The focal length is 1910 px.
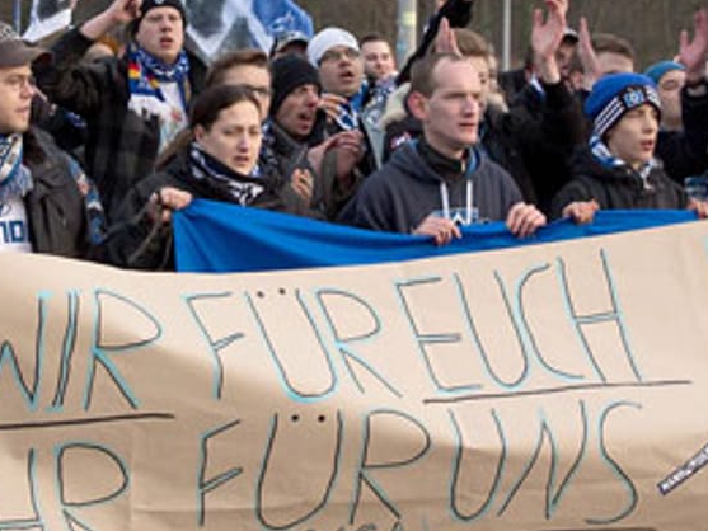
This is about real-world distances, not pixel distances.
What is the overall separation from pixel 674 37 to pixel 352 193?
24.8 metres

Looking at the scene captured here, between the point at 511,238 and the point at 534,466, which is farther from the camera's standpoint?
the point at 511,238

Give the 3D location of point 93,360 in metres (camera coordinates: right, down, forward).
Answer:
(-0.62, 0.22, 4.49)

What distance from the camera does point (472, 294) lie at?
5064 mm

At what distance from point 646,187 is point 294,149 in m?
1.50

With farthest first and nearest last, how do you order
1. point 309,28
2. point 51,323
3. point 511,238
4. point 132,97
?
point 309,28
point 132,97
point 511,238
point 51,323

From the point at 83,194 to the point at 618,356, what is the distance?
1.55 meters

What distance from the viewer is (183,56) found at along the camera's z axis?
833cm

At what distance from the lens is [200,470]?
4570 mm

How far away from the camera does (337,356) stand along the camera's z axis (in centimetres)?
482

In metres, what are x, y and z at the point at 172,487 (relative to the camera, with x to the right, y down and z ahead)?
(-0.43, 0.53, 4.53)

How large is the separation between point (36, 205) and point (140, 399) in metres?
0.86

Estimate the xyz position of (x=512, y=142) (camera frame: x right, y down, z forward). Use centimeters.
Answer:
(63, -49, 759)

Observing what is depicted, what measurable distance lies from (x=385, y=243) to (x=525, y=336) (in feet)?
2.84

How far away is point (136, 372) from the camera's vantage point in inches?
178

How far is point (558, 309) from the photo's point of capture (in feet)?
16.7

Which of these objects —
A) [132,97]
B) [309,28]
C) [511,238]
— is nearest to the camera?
[511,238]

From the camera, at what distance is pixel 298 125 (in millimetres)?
7594

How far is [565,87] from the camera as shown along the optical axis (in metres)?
7.31

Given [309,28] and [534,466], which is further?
[309,28]

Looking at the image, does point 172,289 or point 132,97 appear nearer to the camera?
point 172,289

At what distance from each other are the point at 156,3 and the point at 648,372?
3.66 m

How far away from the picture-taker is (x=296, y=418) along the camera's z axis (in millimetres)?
4669
